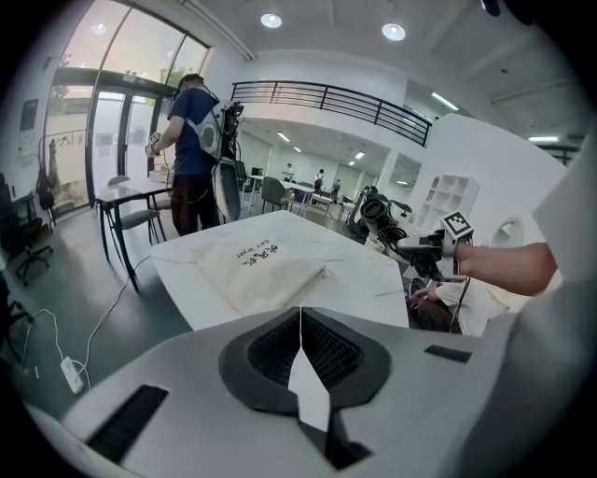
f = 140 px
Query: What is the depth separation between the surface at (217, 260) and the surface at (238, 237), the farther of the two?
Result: roughly 156 millimetres
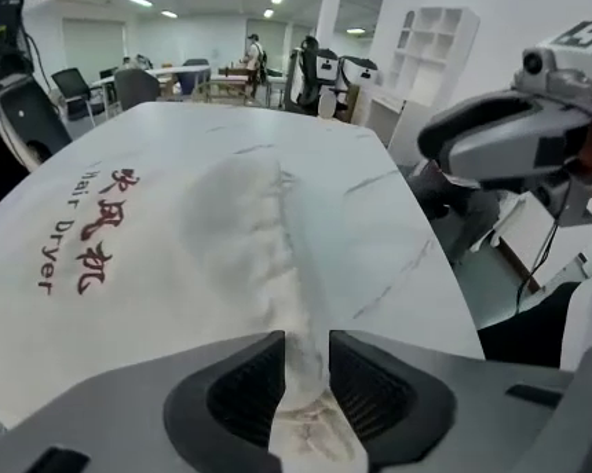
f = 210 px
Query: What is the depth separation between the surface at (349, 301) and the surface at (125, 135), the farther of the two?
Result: roughly 162 millimetres
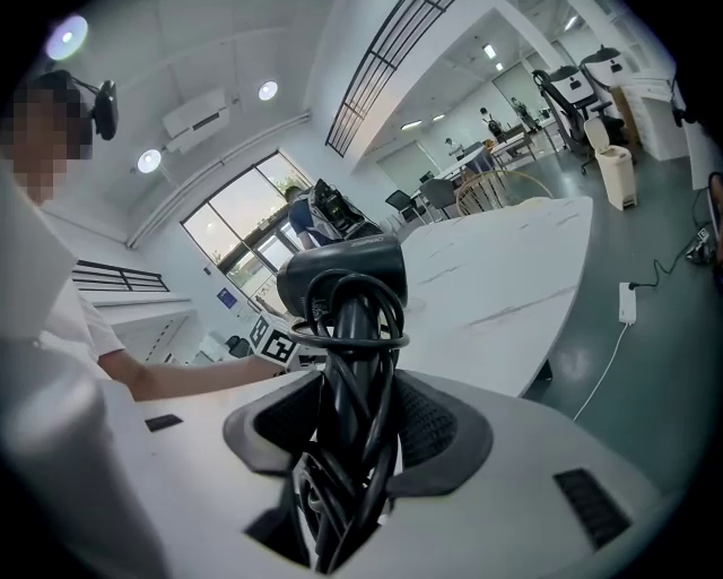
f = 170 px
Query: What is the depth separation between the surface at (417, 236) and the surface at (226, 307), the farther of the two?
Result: roughly 2737 millimetres
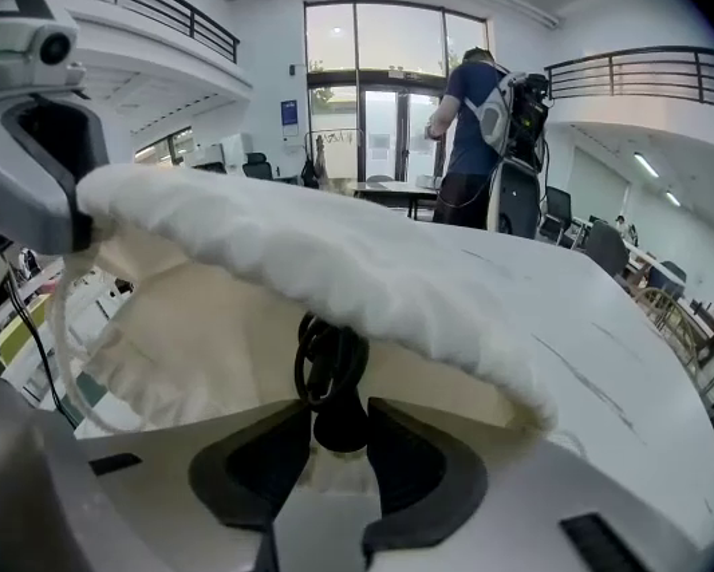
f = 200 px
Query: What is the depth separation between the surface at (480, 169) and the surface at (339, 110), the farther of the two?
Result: roughly 2385 millimetres
